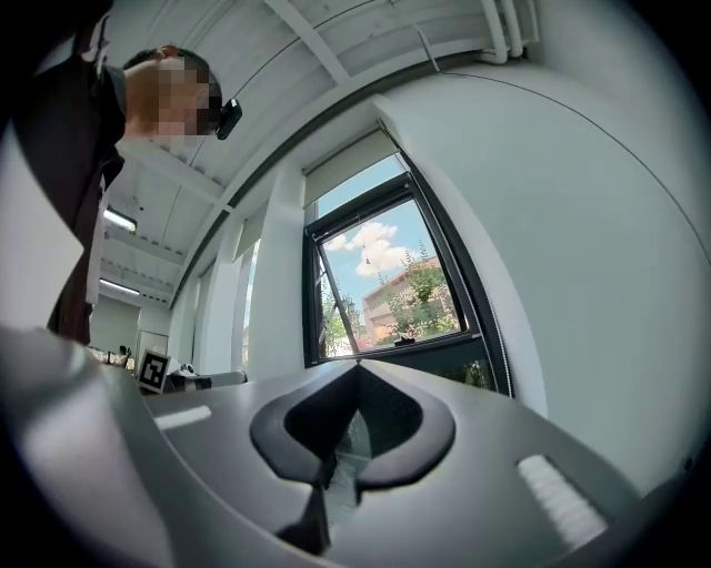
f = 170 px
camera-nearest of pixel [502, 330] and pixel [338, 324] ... pixel [502, 330]
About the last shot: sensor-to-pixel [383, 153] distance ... 33.7 inches
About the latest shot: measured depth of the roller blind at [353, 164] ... 37.6 inches
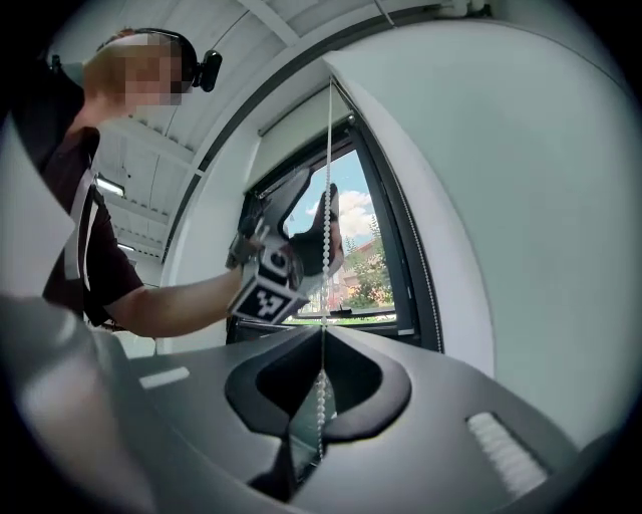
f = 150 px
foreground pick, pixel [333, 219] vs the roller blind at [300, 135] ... pixel [333, 219]
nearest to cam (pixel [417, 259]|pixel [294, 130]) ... pixel [417, 259]
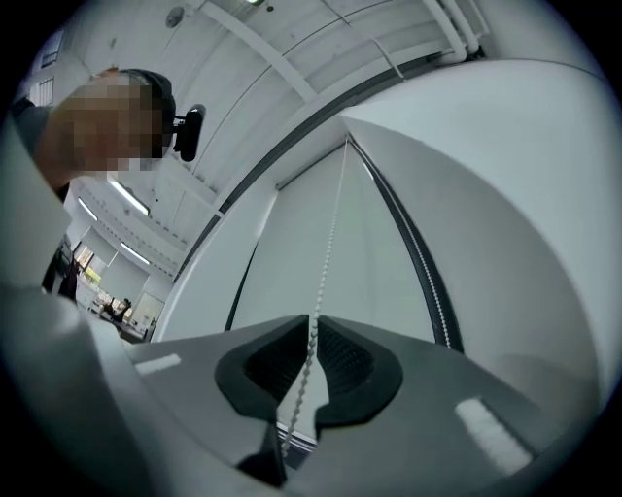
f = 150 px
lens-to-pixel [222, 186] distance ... 61.9 inches
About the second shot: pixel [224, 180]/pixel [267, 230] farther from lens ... pixel [224, 180]
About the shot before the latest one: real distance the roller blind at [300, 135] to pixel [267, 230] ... 30.3 inches
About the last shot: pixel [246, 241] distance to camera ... 31.4 inches
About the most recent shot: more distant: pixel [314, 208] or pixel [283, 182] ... pixel [283, 182]
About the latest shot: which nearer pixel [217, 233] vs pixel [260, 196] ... pixel [217, 233]
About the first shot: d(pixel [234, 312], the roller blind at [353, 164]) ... 55.8 inches
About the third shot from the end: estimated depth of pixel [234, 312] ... 46.3 inches
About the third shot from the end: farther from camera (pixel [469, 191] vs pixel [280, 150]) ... pixel [280, 150]
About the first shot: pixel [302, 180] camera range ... 46.6 inches
